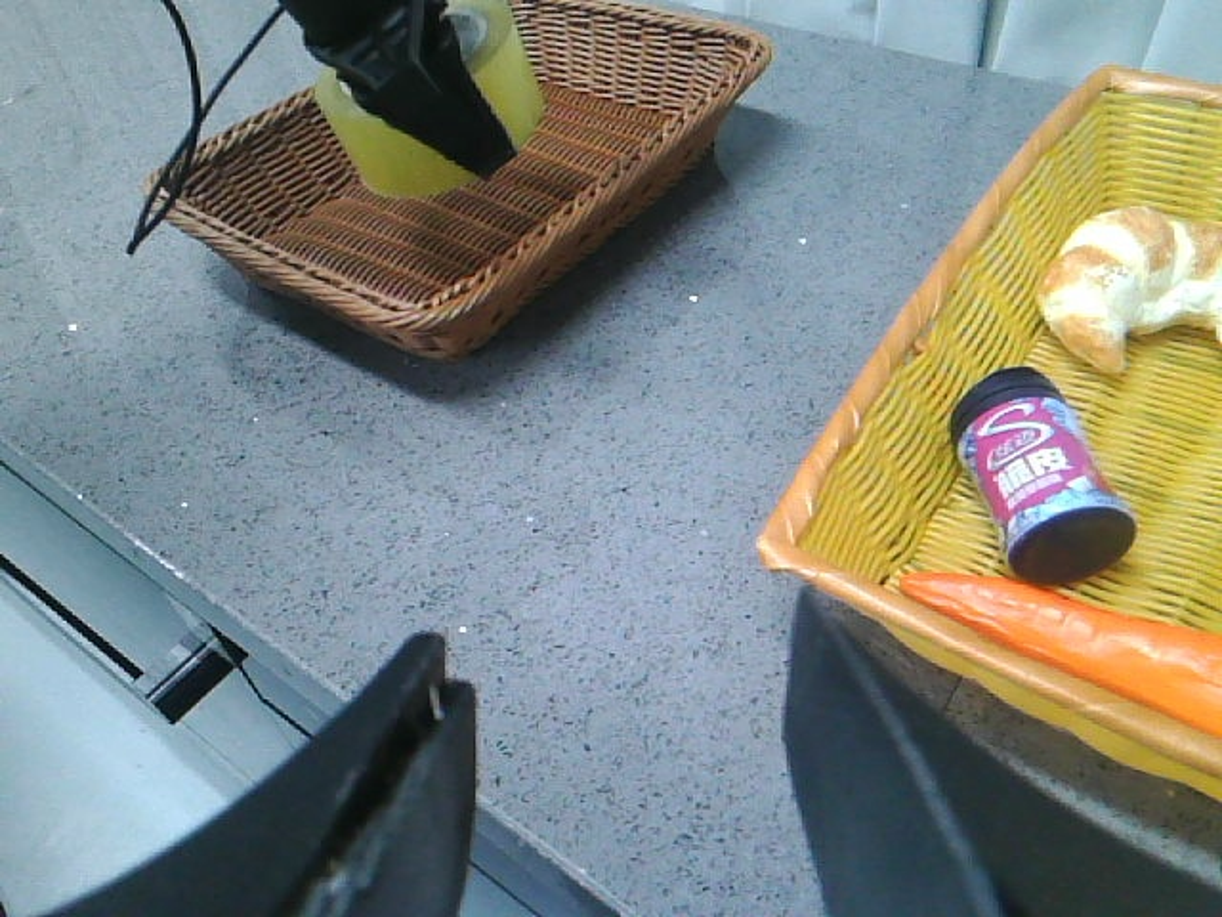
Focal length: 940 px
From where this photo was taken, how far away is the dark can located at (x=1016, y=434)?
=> roughly 0.374 meters
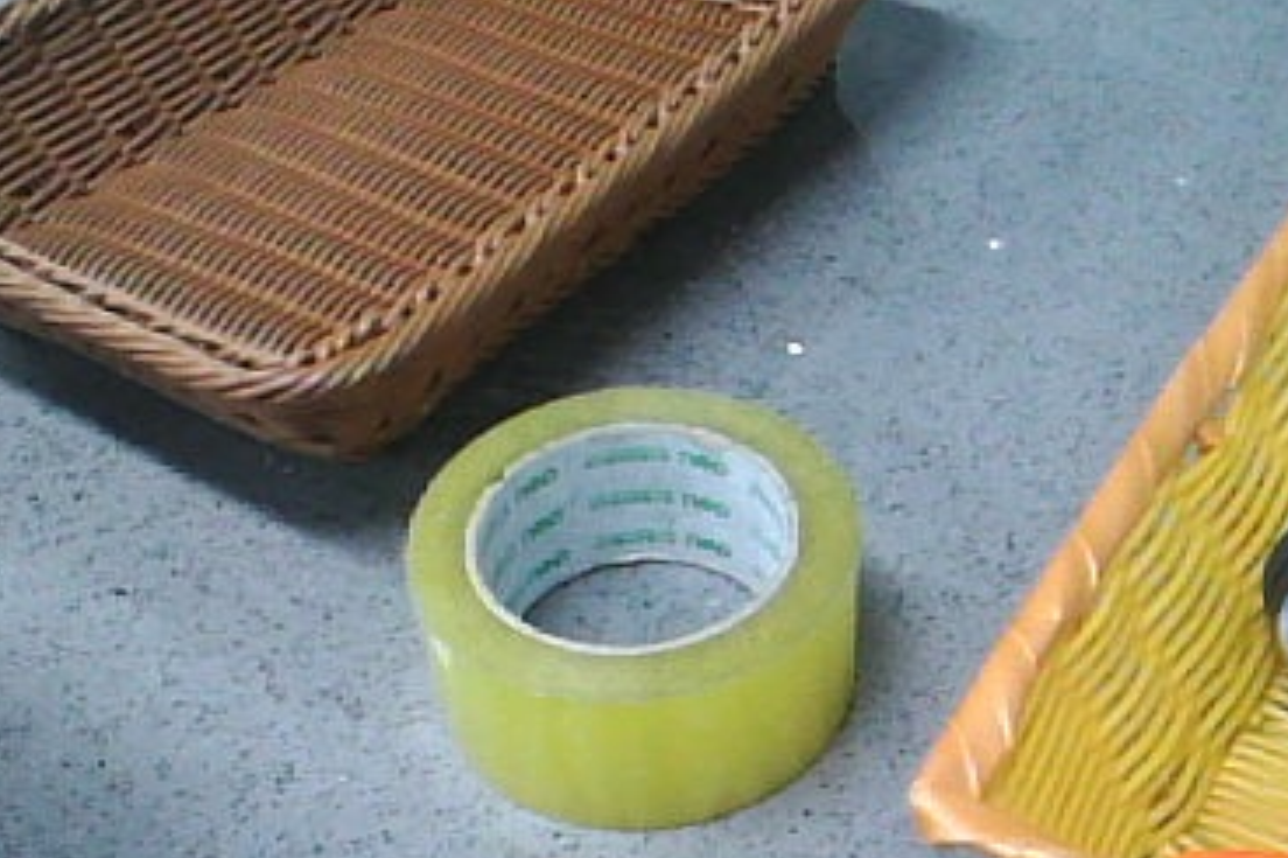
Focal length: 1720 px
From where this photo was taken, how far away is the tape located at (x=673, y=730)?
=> roughly 0.389 meters
